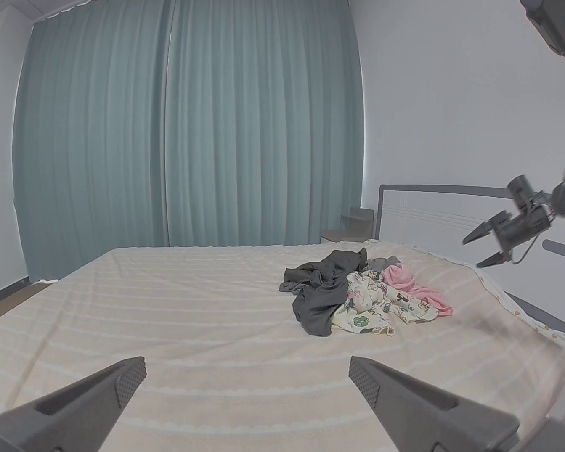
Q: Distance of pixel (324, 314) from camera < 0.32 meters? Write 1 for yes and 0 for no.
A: 0
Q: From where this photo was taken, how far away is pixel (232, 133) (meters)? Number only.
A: 1.62
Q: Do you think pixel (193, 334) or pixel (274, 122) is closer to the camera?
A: pixel (193, 334)
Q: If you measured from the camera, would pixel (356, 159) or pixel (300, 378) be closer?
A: pixel (300, 378)
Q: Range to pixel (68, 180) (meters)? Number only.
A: 1.32
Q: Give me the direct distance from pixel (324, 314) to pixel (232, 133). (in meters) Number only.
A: 1.53
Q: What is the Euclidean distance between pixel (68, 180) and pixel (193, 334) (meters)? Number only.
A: 1.95
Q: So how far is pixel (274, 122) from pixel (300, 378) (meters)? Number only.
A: 1.75
